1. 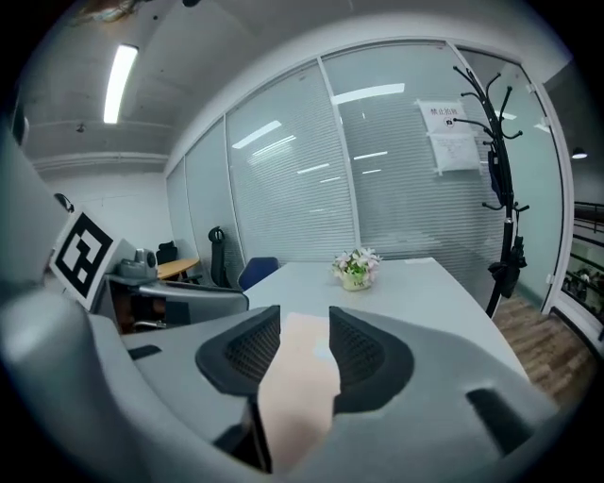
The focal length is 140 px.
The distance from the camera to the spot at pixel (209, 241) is 157.0 cm.
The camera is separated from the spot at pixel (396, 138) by 62.9 cm.
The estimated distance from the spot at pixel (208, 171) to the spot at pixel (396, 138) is 179.5 cm.
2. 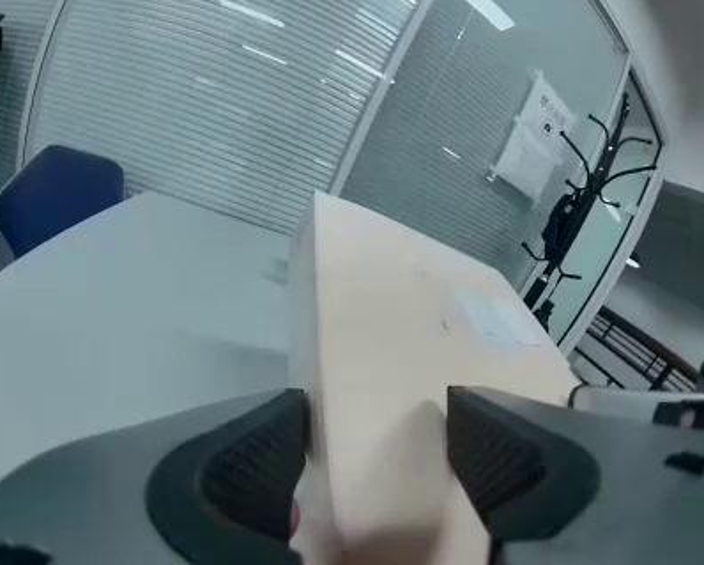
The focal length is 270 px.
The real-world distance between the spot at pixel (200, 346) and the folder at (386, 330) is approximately 30.7 cm.
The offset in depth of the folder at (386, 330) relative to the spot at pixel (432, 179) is -72.4 cm.
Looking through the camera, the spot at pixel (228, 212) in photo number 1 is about 130.0 cm away.
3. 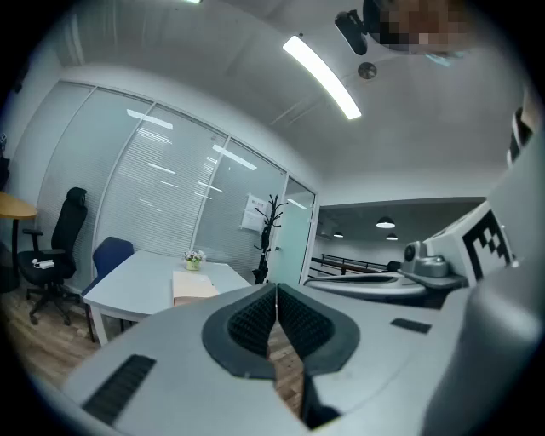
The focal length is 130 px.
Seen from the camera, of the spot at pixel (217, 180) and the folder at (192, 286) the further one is the spot at pixel (217, 180).
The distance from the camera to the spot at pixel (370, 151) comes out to 201.6 cm.
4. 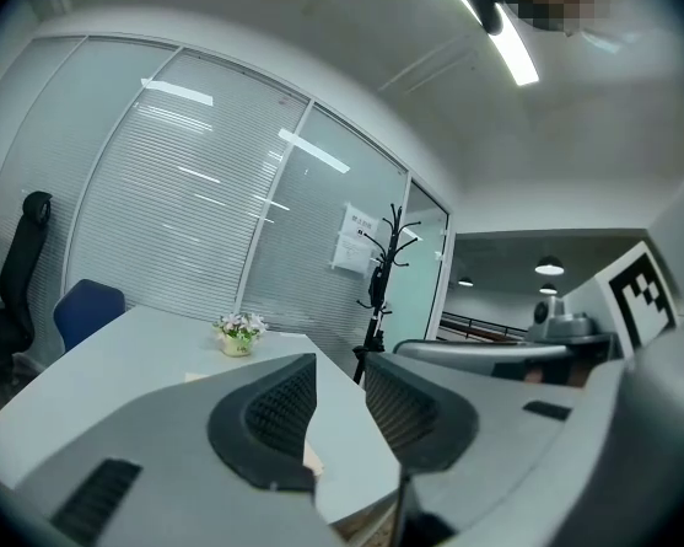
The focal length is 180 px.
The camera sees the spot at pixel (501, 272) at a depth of 461.7 cm.
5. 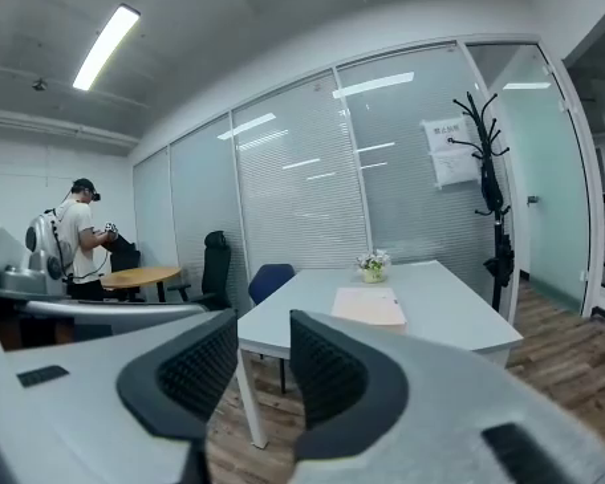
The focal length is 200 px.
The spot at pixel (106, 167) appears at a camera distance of 209.8 cm.
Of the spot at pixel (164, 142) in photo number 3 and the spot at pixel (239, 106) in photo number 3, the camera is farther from the spot at pixel (239, 106) in photo number 3.
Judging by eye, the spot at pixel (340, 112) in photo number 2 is 68.1 cm from the camera.
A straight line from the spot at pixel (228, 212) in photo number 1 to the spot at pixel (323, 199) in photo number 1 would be 95.6 cm long.
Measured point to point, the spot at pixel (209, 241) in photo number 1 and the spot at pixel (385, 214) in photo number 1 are 185.0 cm apart.
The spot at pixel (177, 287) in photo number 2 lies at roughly 39.8 cm from the camera.
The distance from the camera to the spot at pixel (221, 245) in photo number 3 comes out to 143.7 cm.
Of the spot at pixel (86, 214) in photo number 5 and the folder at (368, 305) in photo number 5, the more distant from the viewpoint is the spot at pixel (86, 214) in photo number 5.
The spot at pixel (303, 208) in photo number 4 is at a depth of 109.9 cm.
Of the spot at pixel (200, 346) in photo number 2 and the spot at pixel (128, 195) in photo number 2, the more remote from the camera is the spot at pixel (128, 195) in photo number 2.
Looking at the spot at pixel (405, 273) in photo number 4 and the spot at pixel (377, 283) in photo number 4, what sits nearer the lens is the spot at pixel (377, 283) in photo number 4.
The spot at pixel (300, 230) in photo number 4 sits 110.3 cm from the camera.
